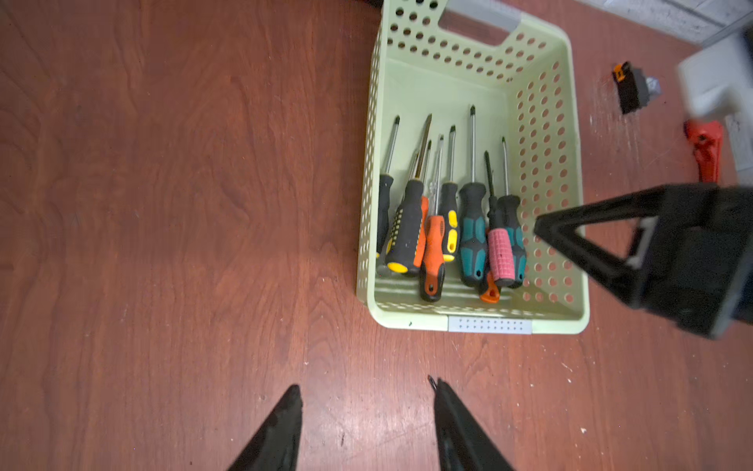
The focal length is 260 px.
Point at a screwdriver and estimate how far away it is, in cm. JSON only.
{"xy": [474, 190], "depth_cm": 30.7}
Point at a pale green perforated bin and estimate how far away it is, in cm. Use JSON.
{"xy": [435, 71], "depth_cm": 33.9}
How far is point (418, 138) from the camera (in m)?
0.321
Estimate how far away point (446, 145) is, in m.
0.329
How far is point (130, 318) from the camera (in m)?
0.224
